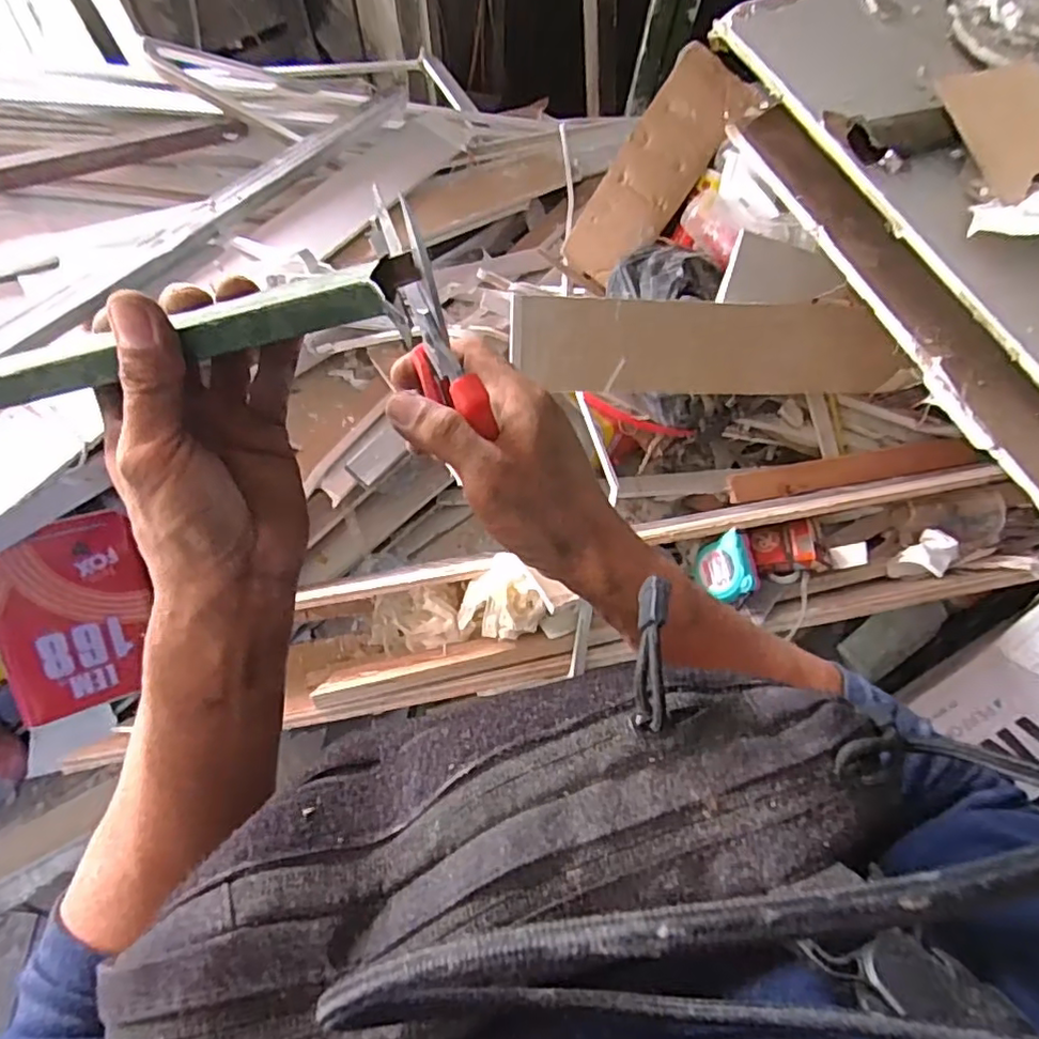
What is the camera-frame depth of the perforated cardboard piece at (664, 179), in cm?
85.0
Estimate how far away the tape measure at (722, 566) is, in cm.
70.4
